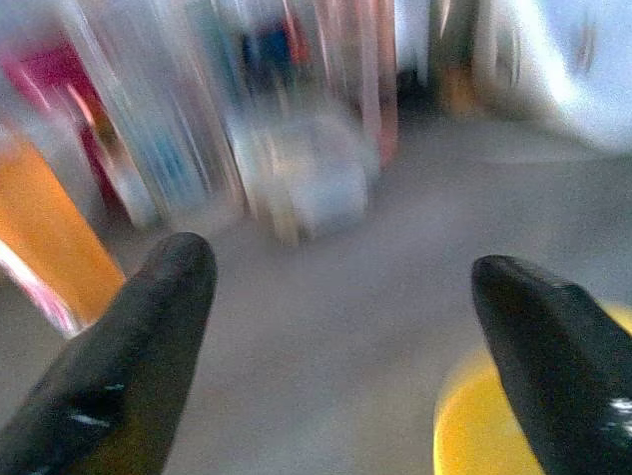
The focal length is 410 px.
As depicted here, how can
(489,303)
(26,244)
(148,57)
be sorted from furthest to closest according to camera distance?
(148,57)
(26,244)
(489,303)

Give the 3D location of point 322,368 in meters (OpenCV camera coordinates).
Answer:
(0.004, 0.080, 0.250)

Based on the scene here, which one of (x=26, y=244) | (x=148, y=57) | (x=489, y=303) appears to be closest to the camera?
(x=489, y=303)

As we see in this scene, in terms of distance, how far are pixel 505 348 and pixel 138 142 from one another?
0.975 ft

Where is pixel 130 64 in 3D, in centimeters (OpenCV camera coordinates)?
(-12.8, -11.9, 27.9)

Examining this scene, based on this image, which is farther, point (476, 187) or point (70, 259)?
point (476, 187)

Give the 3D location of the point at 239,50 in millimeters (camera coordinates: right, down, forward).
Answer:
(-81, -197, 427)

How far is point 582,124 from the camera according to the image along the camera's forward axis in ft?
1.178

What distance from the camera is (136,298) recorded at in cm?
6.9

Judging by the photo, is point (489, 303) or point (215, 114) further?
point (215, 114)

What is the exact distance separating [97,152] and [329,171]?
0.193 m

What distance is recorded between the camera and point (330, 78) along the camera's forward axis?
0.378 m

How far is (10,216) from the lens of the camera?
0.189 metres

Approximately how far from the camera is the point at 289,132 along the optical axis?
0.349m

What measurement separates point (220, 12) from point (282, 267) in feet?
0.876

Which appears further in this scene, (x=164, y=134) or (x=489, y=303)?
(x=164, y=134)

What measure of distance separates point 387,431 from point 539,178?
0.251 metres

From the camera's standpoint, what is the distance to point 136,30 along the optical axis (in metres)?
0.277

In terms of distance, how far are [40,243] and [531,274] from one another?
0.712 feet

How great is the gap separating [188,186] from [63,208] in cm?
13.9

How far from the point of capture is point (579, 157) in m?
0.353

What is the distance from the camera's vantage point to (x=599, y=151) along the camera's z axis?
0.355 metres

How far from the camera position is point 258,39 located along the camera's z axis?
422mm
